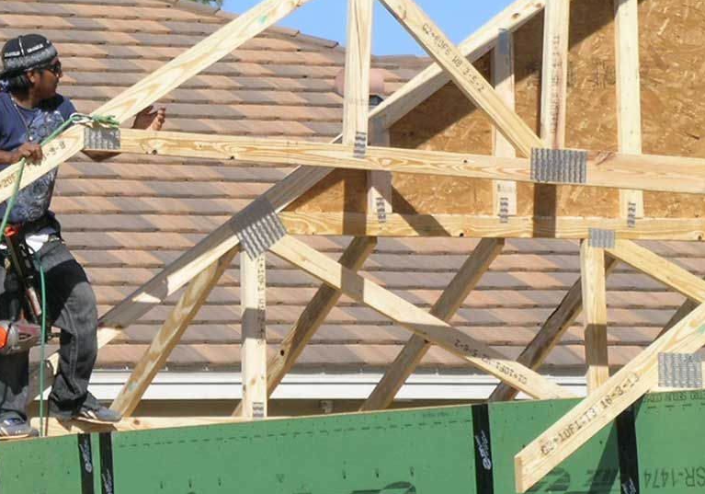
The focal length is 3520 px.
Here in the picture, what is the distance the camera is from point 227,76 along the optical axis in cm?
3430

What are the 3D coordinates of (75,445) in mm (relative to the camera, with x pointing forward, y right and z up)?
(17862, -1406, -1009)

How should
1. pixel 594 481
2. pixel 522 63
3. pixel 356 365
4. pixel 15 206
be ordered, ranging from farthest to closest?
1. pixel 356 365
2. pixel 522 63
3. pixel 15 206
4. pixel 594 481

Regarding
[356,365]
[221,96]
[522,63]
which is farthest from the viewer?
[221,96]

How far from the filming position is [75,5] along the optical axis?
35.8 metres

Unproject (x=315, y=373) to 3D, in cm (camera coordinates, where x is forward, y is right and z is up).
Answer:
(2587, -27, -93)

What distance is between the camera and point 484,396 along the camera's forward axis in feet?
87.3

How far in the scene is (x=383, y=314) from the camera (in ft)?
67.0

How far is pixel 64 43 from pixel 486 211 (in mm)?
13009

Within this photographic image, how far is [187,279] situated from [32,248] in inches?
78.9

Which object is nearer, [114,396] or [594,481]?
[594,481]

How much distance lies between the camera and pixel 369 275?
28.9 m

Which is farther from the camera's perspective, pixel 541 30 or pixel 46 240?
pixel 541 30

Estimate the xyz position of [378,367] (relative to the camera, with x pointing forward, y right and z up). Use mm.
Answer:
(26239, 192, -898)

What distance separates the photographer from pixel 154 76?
713 inches

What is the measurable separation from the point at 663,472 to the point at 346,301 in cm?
1549

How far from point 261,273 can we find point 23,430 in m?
2.41

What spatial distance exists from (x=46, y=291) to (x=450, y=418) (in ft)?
14.5

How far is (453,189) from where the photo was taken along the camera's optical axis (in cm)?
2132

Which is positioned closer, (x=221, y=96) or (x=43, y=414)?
(x=43, y=414)

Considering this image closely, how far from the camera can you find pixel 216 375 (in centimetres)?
2554

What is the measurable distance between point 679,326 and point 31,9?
20.4m

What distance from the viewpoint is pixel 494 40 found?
70.4 feet
